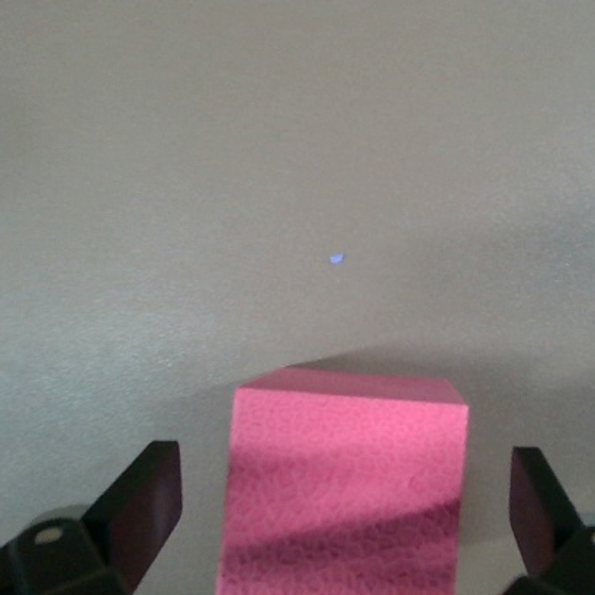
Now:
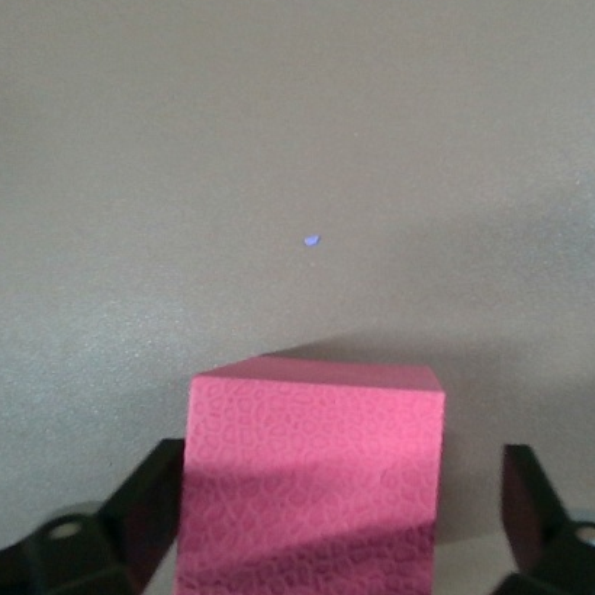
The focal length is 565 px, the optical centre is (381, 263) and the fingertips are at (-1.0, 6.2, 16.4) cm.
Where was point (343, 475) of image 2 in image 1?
[374, 481]
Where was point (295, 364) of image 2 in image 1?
[324, 376]
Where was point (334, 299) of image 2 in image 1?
[357, 314]
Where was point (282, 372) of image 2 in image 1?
[316, 384]
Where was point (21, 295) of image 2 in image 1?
[59, 306]
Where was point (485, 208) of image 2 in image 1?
[500, 229]
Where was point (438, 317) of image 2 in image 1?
[456, 332]
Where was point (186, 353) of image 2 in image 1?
[217, 364]
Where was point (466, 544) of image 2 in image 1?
[484, 547]
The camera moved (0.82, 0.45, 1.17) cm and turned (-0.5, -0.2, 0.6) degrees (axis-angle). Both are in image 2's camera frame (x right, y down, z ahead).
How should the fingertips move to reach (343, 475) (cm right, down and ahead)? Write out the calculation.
In image 1: (374, 481)
Lens distortion: small
Without the rotation = (374, 481) rotated by (0.5, 0.2, -0.6) degrees = (378, 475)
Disparity in x = 378 - 343 = 35 px
Pixels from centre = 378 - 381 = -3 px
Depth = (focal length * move right - pixels from centre * move ahead) / disparity = (565 * 0.82 - (-3) * 1.17) / 35 = (463.3 - (-3.51)) / 35 = 466.81 / 35 = 13.3 cm
Right of the camera = (x - centre x) * depth / focal length = (343 - 381) * 13.3 / 565 = -0.9 cm
Down from the camera = (y - centre y) * depth / focal length = (475 - 263) * 13.3 / 565 = 5.0 cm
From the fingertips = (right, down, depth) - fingertips = (-0.9, 5.0, 13.3) - (-1.0, 6.2, 16.4) = (0.1, -1.2, -3.1) cm
Is that point where the fingertips would close? maybe
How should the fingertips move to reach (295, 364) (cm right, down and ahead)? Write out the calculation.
In image 1: (324, 376)
Lens distortion: small
Without the rotation = (324, 376) rotated by (0.5, 0.2, -0.6) degrees = (327, 371)
Disparity in x = 327 - 295 = 32 px
Pixels from centre = 327 - 381 = -54 px
Depth = (focal length * move right - pixels from centre * move ahead) / disparity = (565 * 0.82 - (-54) * 1.17) / 32 = (463.3 - (-63.18)) / 32 = 526.48 / 32 = 16.5 cm
Right of the camera = (x - centre x) * depth / focal length = (295 - 381) * 16.5 / 565 = -2.5 cm
Down from the camera = (y - centre y) * depth / focal length = (364 - 263) * 16.5 / 565 = 2.9 cm
From the fingertips = (right, down, depth) - fingertips = (-2.5, 2.9, 16.5) - (-1.0, 6.2, 16.4) = (-1.5, -3.3, 0.1) cm
Is that point where the fingertips would close? no
